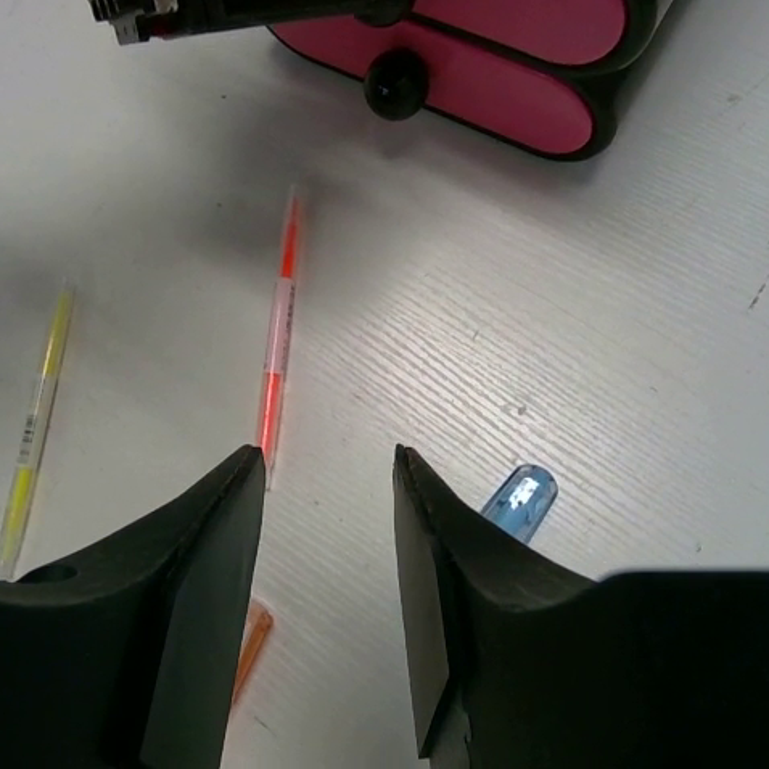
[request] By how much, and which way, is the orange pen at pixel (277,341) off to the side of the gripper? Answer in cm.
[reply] Estimate: 3.2 cm to the left.
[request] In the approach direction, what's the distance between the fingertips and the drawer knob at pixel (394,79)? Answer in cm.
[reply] About 20.9 cm.
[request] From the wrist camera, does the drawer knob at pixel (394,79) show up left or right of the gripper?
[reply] Hmm, right.
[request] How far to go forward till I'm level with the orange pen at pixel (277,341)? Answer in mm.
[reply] Roughly 129 mm.
